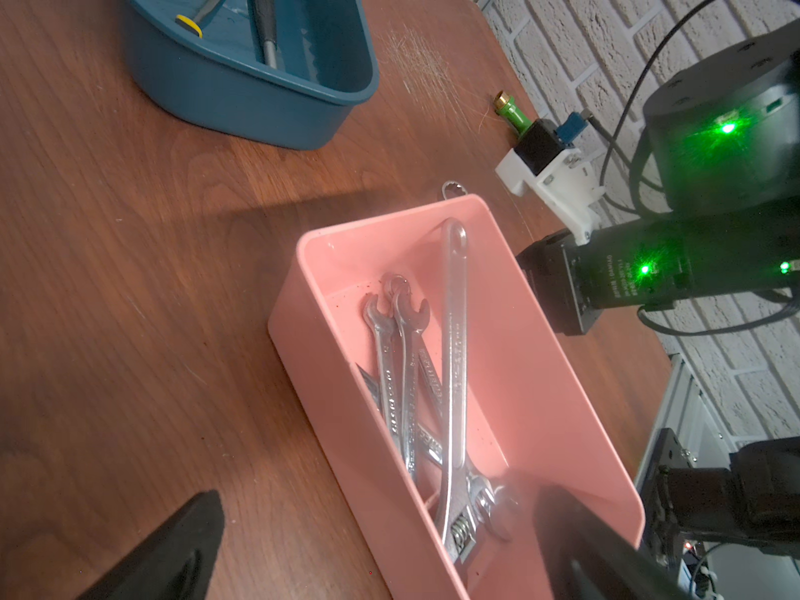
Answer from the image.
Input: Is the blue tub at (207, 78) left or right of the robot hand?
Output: left
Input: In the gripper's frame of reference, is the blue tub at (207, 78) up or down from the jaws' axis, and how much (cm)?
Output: up by 10.9 cm
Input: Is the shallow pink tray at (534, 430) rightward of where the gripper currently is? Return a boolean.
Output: true
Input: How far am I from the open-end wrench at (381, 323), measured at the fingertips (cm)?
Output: 15.5 cm
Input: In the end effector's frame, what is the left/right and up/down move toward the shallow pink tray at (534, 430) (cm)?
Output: right by 11.4 cm, then down by 10.9 cm
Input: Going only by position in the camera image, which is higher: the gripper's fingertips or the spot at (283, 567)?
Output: the gripper's fingertips
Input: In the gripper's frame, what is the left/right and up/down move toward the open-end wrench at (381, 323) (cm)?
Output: left by 0.3 cm, then down by 3.6 cm
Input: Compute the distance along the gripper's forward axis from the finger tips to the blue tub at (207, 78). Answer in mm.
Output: 161 mm
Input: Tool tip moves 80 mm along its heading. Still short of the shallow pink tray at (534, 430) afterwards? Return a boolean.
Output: true
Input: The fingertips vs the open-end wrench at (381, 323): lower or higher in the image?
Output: lower
